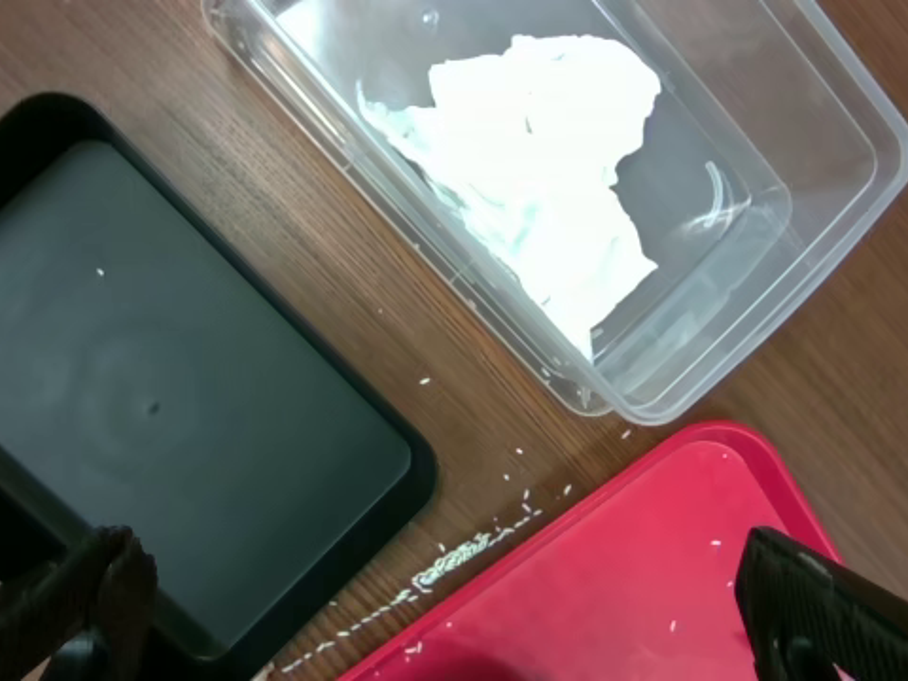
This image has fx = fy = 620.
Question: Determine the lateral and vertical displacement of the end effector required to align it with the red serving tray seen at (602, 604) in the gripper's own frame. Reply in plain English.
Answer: The offset is 0.093 m to the right and 0.227 m down.

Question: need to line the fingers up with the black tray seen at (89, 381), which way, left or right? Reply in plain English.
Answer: Left, judging by the image.

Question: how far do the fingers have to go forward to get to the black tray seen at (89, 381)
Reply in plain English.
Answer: Something like 0.206 m.

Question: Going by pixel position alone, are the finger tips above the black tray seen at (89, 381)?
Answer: No.

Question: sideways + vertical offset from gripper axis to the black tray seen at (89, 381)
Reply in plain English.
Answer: The alignment correction needed for the black tray seen at (89, 381) in the gripper's frame is 0.186 m to the left and 0.087 m down.

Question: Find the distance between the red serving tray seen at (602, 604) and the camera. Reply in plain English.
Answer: It's roughly 0.362 m from the lens.

